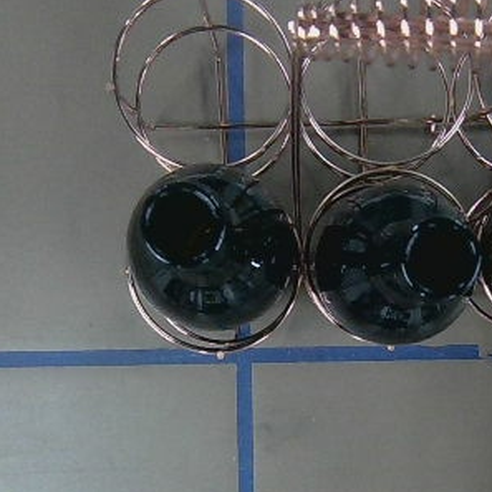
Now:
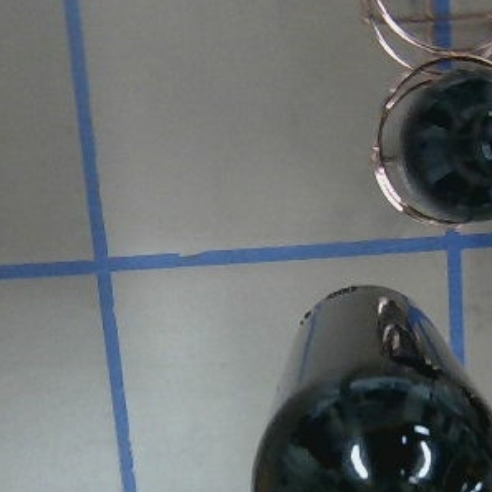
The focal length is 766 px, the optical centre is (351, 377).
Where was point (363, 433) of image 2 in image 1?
moved
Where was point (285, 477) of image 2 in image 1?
moved
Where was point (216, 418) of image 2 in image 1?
out of view
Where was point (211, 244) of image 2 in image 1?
out of view
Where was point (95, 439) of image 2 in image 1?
out of view
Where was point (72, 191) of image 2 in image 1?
out of view
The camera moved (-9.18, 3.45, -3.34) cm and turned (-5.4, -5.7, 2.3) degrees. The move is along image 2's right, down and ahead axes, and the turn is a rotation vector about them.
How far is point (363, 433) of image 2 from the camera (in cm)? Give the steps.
Same point in image 1: it moved, so can't triangulate
Depth ≈ 18.8 cm
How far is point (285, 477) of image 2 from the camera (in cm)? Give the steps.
Same point in image 1: it moved, so can't triangulate
Depth ≈ 19.5 cm
